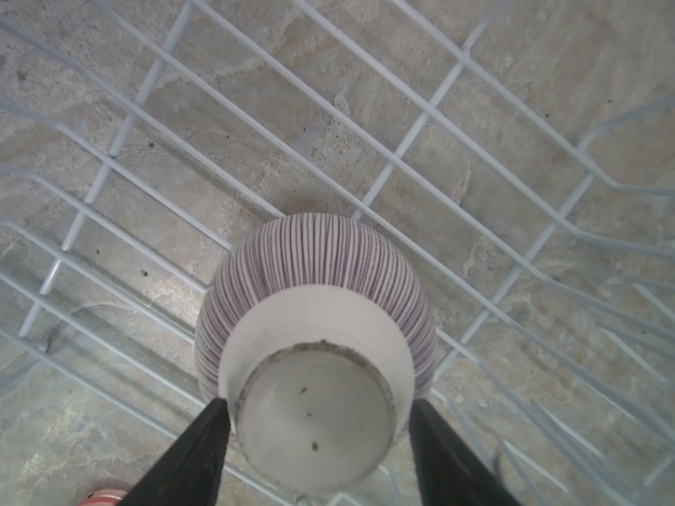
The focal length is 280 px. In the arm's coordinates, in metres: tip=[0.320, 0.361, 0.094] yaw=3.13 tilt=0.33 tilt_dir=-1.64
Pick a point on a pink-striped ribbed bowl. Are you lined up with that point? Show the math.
Pink-striped ribbed bowl: pixel (313, 345)
Going straight down, the gripper lands at: (315, 414)
Gap right in the picture ≈ 0.000 m
Gap up in the picture ≈ 0.026 m
Picture right, in the arm's axes = (cos(yaw), sin(yaw)) = (cos(3.13), sin(3.13)) = (-1.000, 0.012)
Picture up, in the arm's axes = (-sin(yaw), cos(yaw)) = (-0.012, -1.000)
Move = gap right × picture right + gap up × picture up = 0.000 × (-1.000, 0.012) + 0.026 × (-0.012, -1.000) = (0.000, -0.026) m
Target = tip + move = (0.320, 0.361) + (0.000, -0.026) = (0.320, 0.335) m
Distance to move = √(0.000² + (-0.026)²) = 0.026 m
Lined up (within 0.02 m)? 0.026 ≥ 0.02, so no
